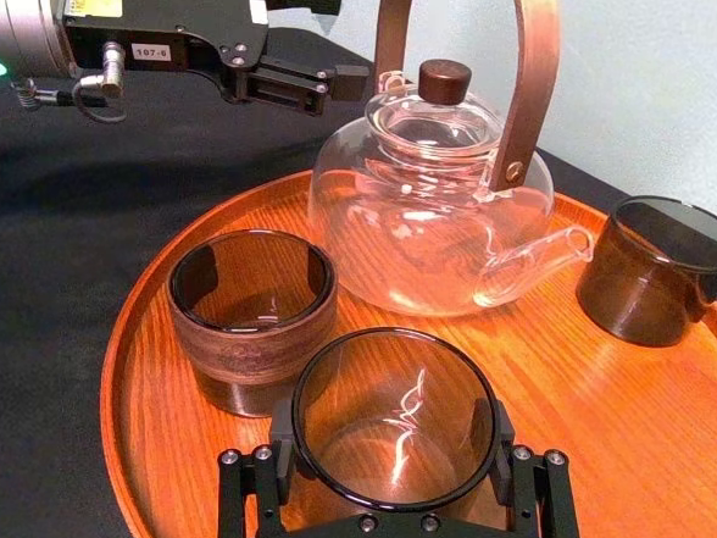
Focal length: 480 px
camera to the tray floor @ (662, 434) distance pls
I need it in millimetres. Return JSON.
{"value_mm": 219}
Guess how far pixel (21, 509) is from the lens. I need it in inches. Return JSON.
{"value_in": 7.4}
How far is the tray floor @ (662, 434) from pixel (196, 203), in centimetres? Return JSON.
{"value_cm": 32.5}
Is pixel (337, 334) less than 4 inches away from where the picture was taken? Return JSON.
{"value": false}
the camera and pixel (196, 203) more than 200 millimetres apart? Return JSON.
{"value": true}
